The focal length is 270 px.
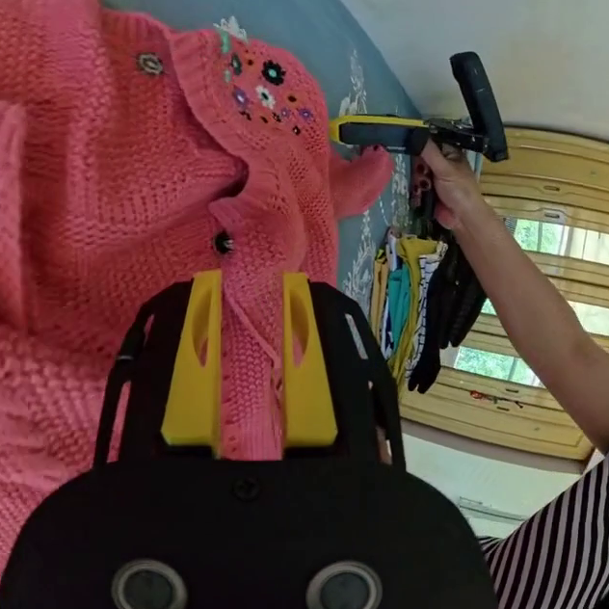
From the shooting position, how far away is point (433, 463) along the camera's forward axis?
1.603 m

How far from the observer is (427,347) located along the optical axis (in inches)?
23.57

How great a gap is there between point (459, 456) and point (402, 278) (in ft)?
5.349

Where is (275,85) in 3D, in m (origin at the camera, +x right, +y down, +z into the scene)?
(-0.017, -0.195, 0.192)

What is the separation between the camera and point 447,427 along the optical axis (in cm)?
162.0

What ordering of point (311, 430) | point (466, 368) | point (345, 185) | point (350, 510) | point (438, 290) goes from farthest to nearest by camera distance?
point (466, 368)
point (438, 290)
point (345, 185)
point (311, 430)
point (350, 510)

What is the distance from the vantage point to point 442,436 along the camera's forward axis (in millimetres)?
1631

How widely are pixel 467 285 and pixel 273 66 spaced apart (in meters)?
0.903

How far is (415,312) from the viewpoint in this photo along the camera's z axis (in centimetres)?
58.3

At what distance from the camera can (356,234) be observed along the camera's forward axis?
0.490 meters

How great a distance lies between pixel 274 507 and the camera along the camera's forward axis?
0.152ft

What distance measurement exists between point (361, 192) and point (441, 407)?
5.430ft

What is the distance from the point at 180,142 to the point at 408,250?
54.6 cm

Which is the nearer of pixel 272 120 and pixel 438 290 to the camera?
pixel 272 120

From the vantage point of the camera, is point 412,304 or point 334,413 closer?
point 334,413

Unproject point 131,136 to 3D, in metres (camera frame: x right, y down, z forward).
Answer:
(-0.097, -0.099, 0.116)

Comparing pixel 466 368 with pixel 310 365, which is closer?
pixel 310 365

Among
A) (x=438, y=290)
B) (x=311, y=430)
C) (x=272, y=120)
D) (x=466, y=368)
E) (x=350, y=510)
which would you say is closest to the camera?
(x=350, y=510)

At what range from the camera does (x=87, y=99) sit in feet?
0.276

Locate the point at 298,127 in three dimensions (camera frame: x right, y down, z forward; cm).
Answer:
(0.1, -16.1, 21.7)

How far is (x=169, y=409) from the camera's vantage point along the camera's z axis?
0.065 m

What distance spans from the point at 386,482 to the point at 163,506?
0.157 ft
